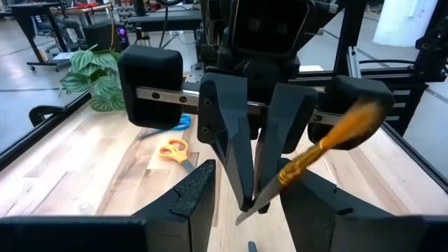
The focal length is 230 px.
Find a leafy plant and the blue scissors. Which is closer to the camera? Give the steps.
Leafy plant: at (92, 75), depth ≈ 55.7 cm
Blue scissors: at (147, 133), depth ≈ 48.5 cm
Compare the depths: 48.5 < 55.7
Answer: blue scissors
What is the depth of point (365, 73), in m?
0.649
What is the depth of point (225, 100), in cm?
13.7
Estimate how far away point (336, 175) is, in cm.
35.3
